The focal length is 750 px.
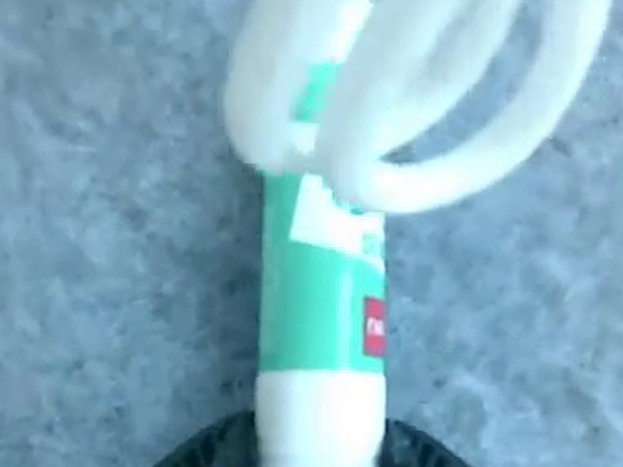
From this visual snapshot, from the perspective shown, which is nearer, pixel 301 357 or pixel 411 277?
pixel 301 357

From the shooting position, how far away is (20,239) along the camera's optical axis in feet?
0.44

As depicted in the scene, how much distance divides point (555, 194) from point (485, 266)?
18 millimetres

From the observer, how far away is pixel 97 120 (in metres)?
0.14

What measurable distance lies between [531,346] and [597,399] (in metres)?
0.01

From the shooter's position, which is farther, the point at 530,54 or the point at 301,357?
the point at 530,54

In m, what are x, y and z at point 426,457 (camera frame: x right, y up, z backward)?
(0.017, -0.033, -0.108)

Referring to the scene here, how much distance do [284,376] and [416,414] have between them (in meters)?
0.03

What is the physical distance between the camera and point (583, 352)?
0.12 meters

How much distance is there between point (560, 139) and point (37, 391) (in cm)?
10.0

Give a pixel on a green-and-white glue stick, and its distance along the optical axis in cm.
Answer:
[321,312], 10.9 cm

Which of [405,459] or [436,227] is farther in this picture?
[436,227]

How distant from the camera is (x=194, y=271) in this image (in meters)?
0.13

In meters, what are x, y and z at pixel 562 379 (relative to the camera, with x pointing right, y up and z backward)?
(0.042, -0.025, -0.123)

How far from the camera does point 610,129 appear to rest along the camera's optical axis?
134mm

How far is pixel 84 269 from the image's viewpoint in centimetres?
13.3

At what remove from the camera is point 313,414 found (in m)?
0.11

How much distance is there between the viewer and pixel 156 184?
0.14 metres
